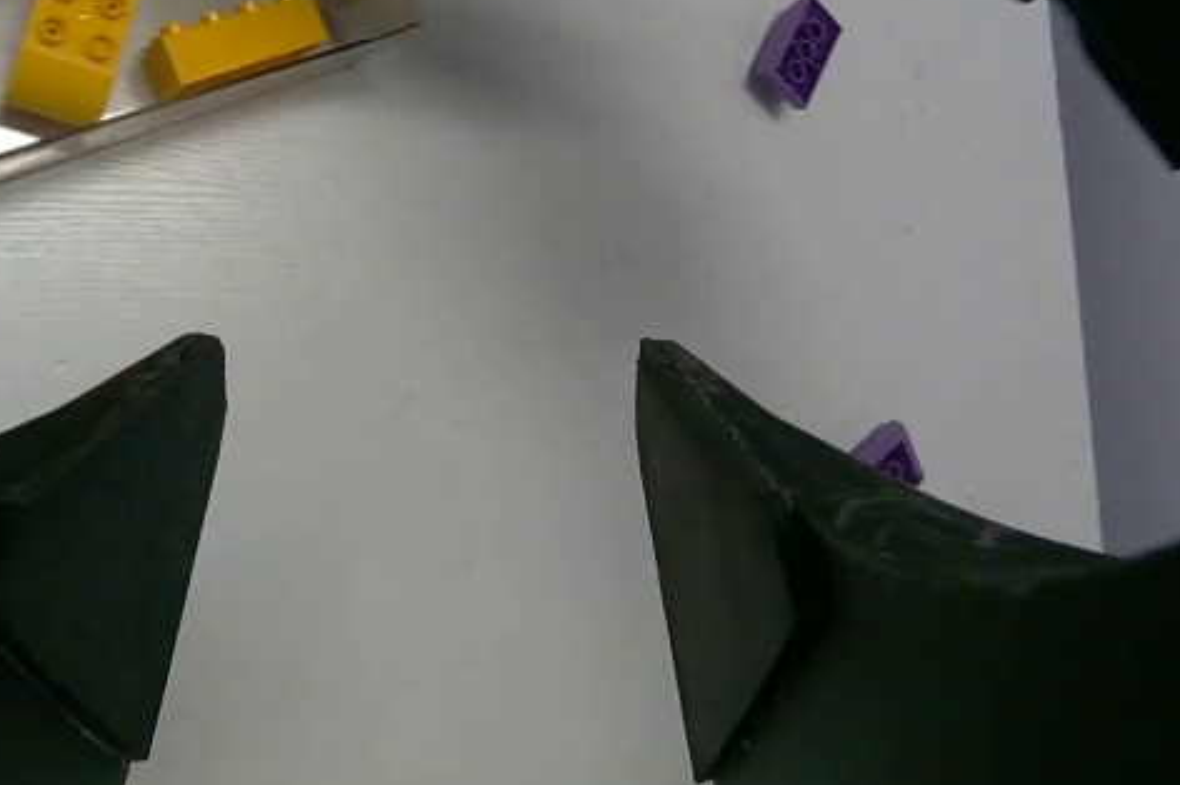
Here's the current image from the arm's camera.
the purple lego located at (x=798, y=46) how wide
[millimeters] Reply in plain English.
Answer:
Width-wise, the purple lego located at (x=798, y=46) comes in at 37 mm.
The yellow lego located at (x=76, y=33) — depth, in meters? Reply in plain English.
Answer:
The camera is separated from the yellow lego located at (x=76, y=33) by 0.334 m.
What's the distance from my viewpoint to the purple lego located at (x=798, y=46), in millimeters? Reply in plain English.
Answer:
From where the picture was taken, the purple lego located at (x=798, y=46) is about 547 mm away.
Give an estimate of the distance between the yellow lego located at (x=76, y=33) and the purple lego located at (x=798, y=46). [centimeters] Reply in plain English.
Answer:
The distance separating the yellow lego located at (x=76, y=33) and the purple lego located at (x=798, y=46) is roughly 38.7 cm.
